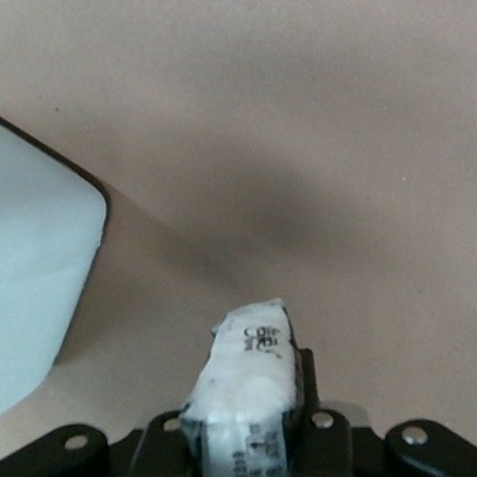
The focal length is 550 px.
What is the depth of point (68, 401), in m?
0.332
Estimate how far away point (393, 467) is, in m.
0.107
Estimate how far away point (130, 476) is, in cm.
9.3
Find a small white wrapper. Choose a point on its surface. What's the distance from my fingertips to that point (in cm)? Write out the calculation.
Where the fingertips would meet: pixel (261, 378), depth ≈ 16.4 cm
Small white wrapper: pixel (244, 400), depth ≈ 10.9 cm
Forward = object depth - fingertip depth = 10.9 - 16.4 = -5.5 cm
Right of the fingertips ≈ 0.0 cm
Down from the fingertips ≈ -1.6 cm
Total distance = √(forward² + right² + down²) = √((-5.5)² + 0.0² + (-1.6)²) = 5.7 cm
